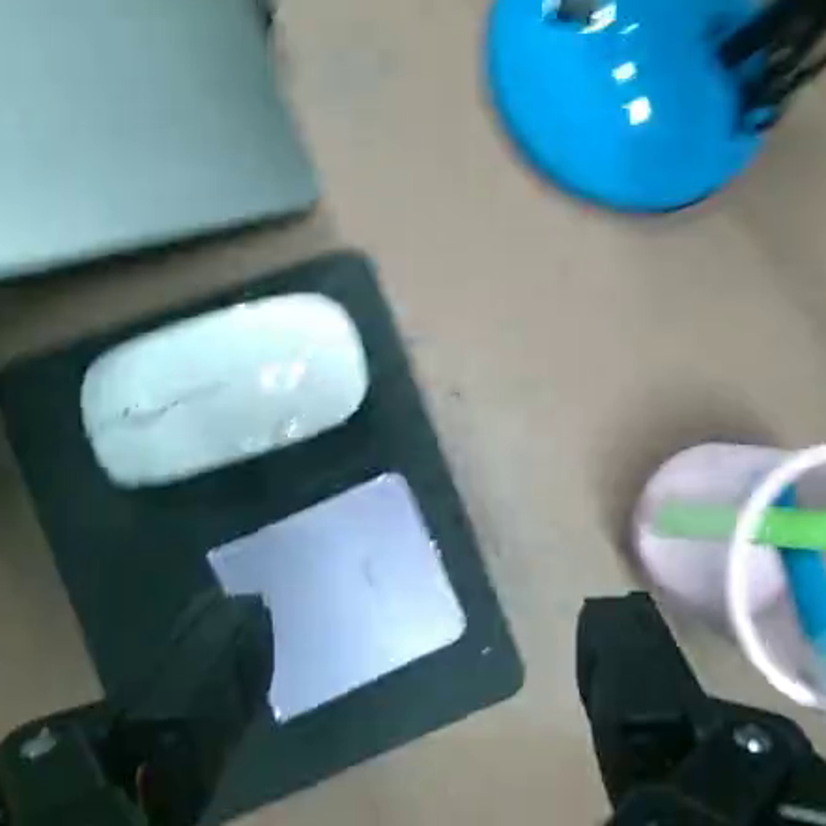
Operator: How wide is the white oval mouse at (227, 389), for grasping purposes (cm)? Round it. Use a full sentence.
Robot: The width across the white oval mouse at (227, 389) works out to 6 cm.
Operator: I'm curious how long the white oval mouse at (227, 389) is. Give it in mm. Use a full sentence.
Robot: The longest visible dimension of the white oval mouse at (227, 389) is 107 mm.
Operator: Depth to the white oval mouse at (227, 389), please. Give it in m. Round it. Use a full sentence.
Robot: The white oval mouse at (227, 389) appears at a camera distance of 0.26 m.
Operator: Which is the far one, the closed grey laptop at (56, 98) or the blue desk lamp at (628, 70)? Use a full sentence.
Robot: As for the closed grey laptop at (56, 98) and the blue desk lamp at (628, 70), the farther away is the blue desk lamp.
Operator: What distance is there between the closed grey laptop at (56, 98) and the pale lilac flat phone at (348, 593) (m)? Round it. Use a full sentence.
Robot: The pale lilac flat phone at (348, 593) lies at a distance from the closed grey laptop at (56, 98) of about 0.20 m.
